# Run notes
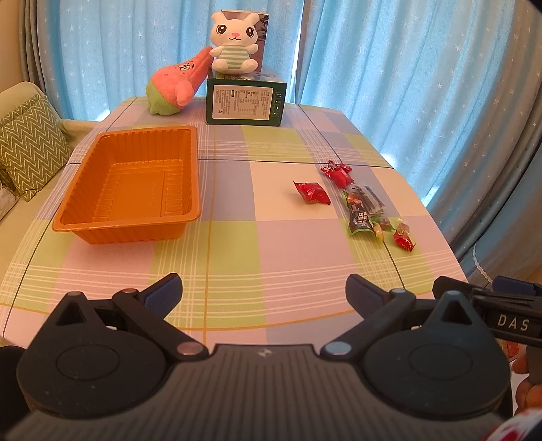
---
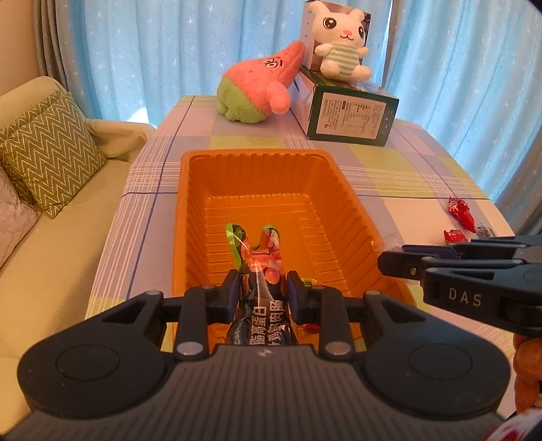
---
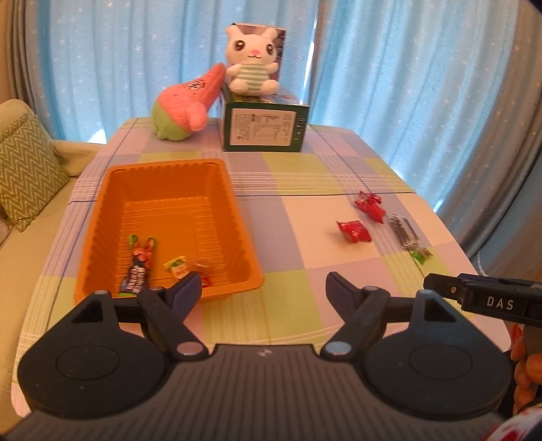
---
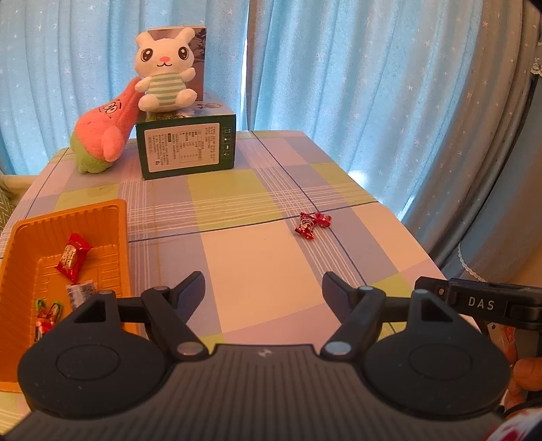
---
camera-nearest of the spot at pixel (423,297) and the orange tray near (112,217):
the spot at pixel (423,297)
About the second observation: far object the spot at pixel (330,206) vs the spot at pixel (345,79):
the spot at pixel (345,79)
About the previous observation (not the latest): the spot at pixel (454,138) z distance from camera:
32 inches
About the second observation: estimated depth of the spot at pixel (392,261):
7 inches
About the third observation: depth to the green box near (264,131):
23 inches
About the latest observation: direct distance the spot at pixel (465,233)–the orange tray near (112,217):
58 inches
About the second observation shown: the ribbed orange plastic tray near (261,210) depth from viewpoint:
14 inches
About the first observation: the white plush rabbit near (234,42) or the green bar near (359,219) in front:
the green bar
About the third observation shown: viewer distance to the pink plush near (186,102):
22 inches
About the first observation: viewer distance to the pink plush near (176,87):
23 inches
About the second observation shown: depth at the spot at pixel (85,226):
28 inches
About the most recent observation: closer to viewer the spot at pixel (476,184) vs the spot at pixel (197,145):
the spot at pixel (197,145)
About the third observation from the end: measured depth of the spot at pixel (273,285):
6 inches
